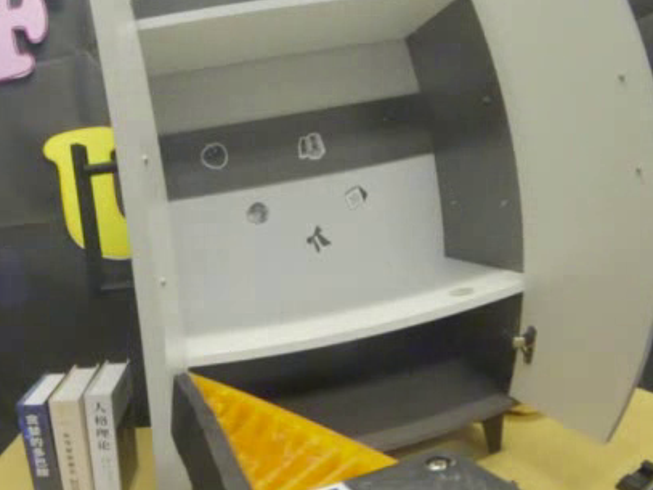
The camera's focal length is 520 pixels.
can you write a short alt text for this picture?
an open white and dark grey cabinet with small stickers inside, next to a few upright books against a dark backdrop.
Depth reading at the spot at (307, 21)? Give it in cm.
~65.9 centimetres
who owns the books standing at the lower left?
i can't tell who owns them from the photo.
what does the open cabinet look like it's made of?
it looks like smooth wood-based board with a white and dark grey finish.
